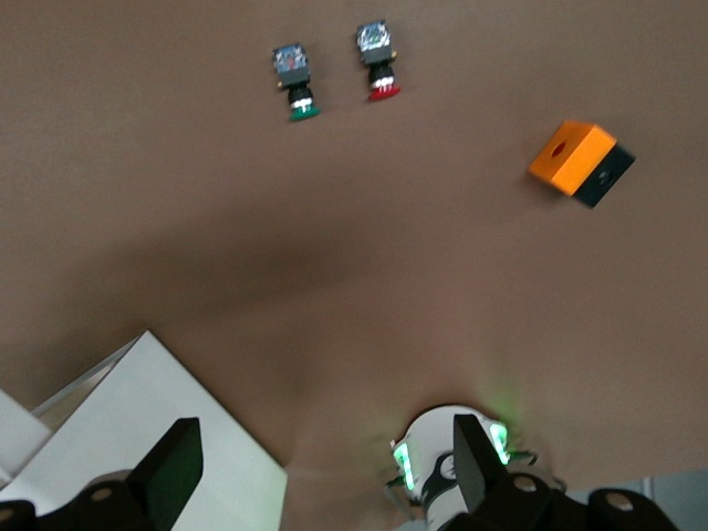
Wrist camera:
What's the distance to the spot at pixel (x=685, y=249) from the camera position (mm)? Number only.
593
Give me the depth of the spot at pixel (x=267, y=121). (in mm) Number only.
532
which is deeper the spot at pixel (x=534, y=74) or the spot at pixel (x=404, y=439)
spot at pixel (x=404, y=439)
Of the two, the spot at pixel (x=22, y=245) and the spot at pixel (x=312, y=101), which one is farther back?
spot at pixel (x=22, y=245)
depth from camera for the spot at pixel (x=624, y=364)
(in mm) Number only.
667
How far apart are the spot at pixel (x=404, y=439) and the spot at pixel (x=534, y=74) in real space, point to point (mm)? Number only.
575
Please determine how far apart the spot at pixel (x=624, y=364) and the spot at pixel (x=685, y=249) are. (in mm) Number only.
197
